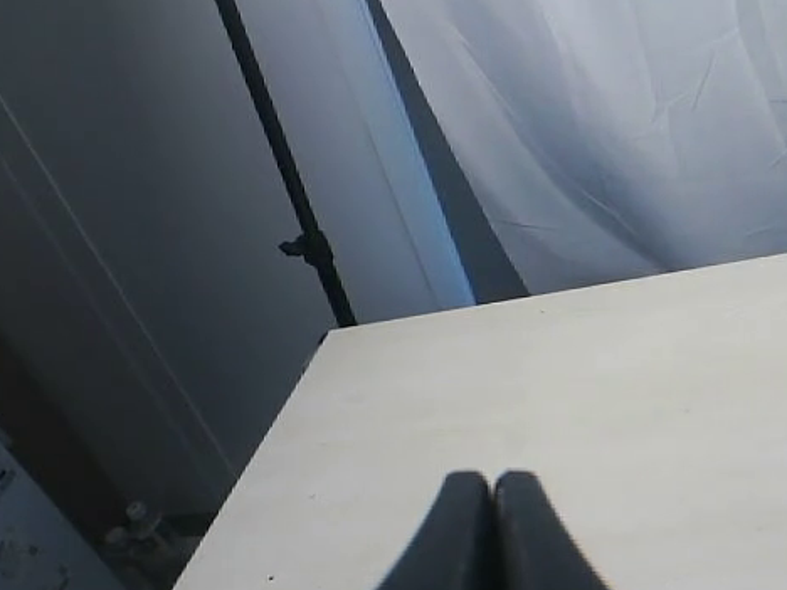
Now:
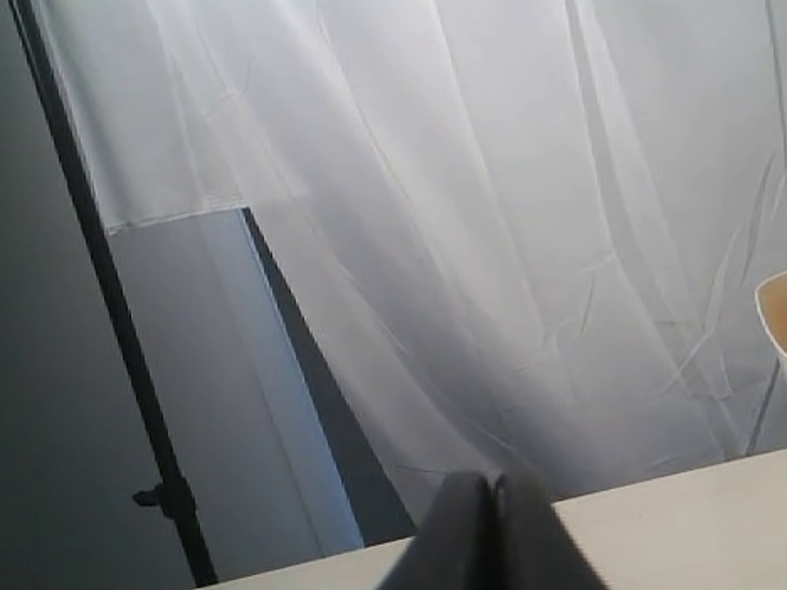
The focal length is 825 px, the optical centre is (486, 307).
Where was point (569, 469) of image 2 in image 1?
[665, 234]
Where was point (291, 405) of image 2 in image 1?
[404, 161]
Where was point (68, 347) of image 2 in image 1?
[193, 96]
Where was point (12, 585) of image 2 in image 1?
[164, 302]
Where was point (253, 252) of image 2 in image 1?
[365, 9]
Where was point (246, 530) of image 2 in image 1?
[364, 268]
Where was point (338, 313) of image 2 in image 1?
[452, 77]
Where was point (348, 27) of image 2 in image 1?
out of view
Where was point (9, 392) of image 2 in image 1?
[143, 136]
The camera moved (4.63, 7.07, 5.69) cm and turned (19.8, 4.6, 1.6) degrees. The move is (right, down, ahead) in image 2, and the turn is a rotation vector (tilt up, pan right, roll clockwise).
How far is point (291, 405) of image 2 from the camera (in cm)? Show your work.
In image 1: (404, 161)
Lens distortion: small
Without the rotation = (404, 161) rotated by (-19.8, -4.6, -1.6) degrees = (336, 452)
Disparity in y = 452 - 405 = 47 px
Pixels from centre = 452 - 307 = 145 px
Depth = (focal length · move down - pixels from centre · move ahead) / disparity = (825 · 7.07 - 145 · 5.69) / 47 = (5832.75 - 825.05) / 47 = 5007.7 / 47 = 106.5 cm
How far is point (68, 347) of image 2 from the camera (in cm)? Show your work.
In image 1: (193, 96)
Lens distortion: small
Without the rotation = (193, 96) rotated by (-19.8, -4.6, -1.6) degrees = (122, 393)
Disparity in x = 122 - 68 = 54 px
Pixels from centre = 122 - 486 = -364 px
Depth = (focal length · move right - pixels from centre · move ahead) / disparity = (825 · 4.63 - (-364) · 5.69) / 54 = (3819.75 - (-2071.16)) / 54 = 5890.91 / 54 = 109.1 cm
